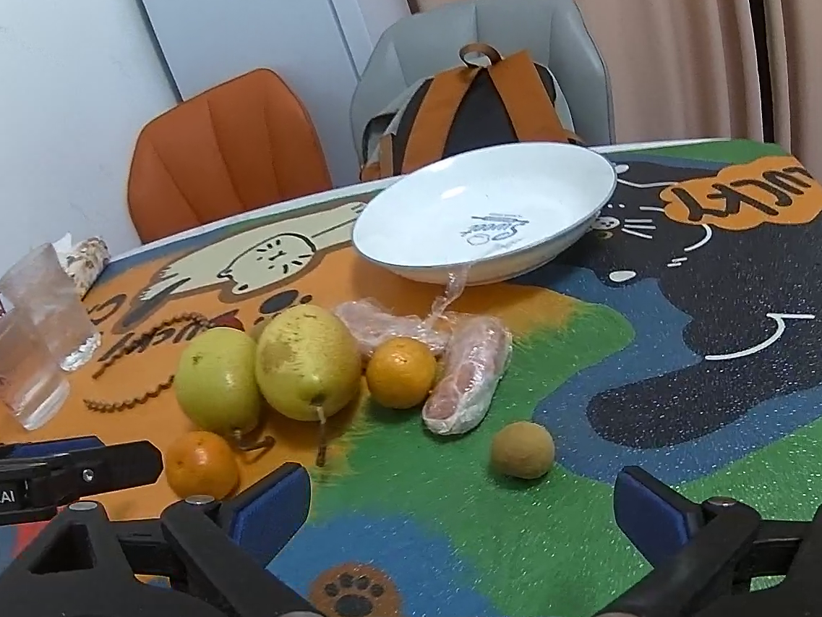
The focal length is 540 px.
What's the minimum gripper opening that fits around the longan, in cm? 2.9
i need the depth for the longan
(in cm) 23.2
